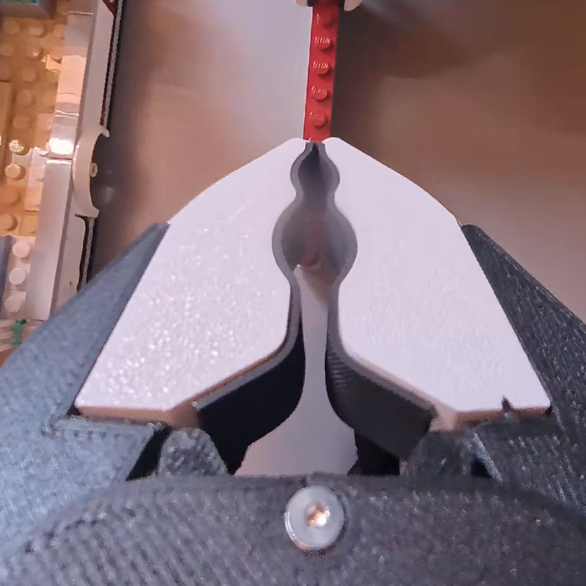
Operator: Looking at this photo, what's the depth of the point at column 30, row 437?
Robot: ~7 centimetres
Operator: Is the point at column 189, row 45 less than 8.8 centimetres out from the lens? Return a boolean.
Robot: false
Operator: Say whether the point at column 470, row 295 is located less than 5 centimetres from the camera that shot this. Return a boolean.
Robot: false
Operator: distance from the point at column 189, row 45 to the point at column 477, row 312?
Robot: ~15 centimetres
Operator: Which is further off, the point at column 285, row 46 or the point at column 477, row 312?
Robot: the point at column 285, row 46
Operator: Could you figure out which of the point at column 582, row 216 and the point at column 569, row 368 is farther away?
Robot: the point at column 582, row 216
